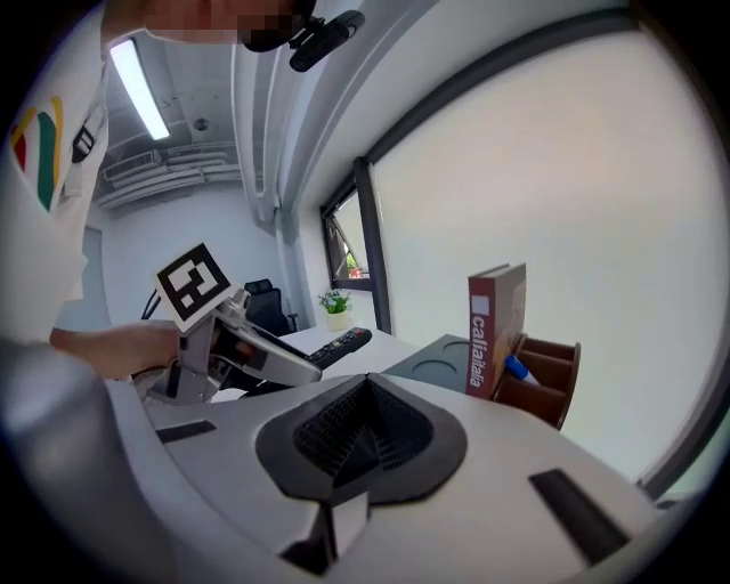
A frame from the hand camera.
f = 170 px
Looking through the camera, the spot at [276, 218] is about 2.05 meters away.
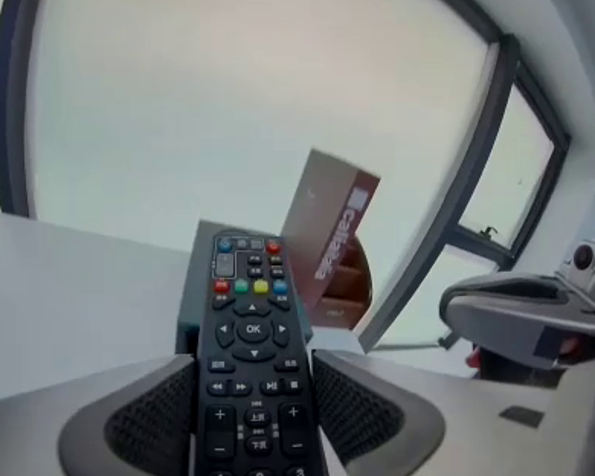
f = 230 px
Looking through the camera, the remote at [249, 327] is about 0.11 meters away.
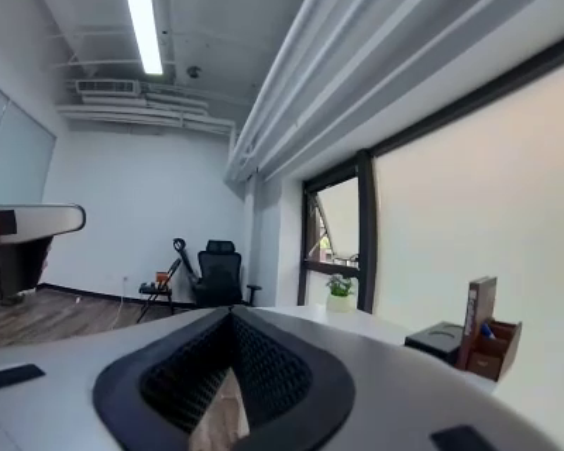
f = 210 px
Looking through the camera, the spot at [367, 285] is about 1.40 meters away.
